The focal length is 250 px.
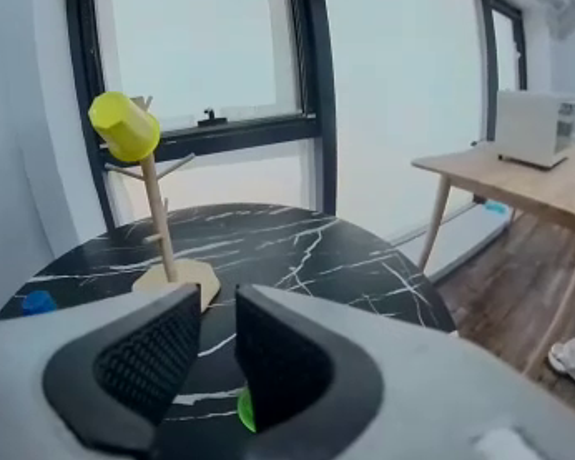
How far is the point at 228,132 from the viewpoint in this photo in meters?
0.864

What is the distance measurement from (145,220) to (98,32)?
705mm

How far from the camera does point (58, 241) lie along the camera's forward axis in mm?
504

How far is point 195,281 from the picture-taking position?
44.4 centimetres

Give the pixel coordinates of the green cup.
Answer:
[246,411]

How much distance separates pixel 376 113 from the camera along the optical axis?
1198 mm

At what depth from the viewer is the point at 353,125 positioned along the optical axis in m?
1.156

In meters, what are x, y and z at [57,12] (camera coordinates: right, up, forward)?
(-0.625, 0.584, 0.325)

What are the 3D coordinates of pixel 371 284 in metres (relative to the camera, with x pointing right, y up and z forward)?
(0.144, -0.096, 0.454)

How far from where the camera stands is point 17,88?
29.1 centimetres

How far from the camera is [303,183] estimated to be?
118.0cm

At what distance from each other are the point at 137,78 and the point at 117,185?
0.421 meters

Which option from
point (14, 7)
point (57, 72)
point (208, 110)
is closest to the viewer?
point (14, 7)

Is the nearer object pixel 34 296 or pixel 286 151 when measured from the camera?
pixel 34 296

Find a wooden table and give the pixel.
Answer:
(547, 176)

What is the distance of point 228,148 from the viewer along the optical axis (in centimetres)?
89.1

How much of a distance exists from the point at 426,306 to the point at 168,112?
94.9cm

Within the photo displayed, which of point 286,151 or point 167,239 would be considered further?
point 286,151

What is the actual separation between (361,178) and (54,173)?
1311 mm
